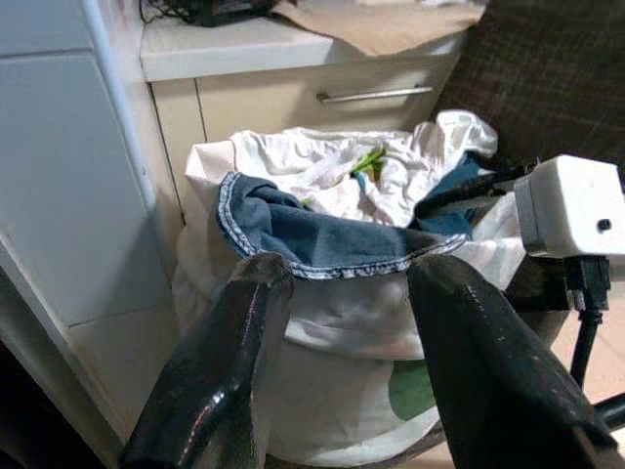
(1) The spot at pixel (342, 80) vs the spot at pixel (386, 229), which is nearer the lens?
Solution: The spot at pixel (386, 229).
(2) Let me know the depth of the spot at pixel (112, 368). [centimeters]
Solution: 55.8 cm.
(3) How far is the spot at pixel (62, 130) from where the picture was taken? [centimeters]
Solution: 33.4 cm.
(4) Find the real distance, not the image one, between the spot at pixel (428, 65) and the spot at pixel (170, 288). [centimeters]
Solution: 55.4 cm.
(5) What's the z-distance of the spot at pixel (296, 341) from the camera? [centimeters]
Solution: 36.8 cm.
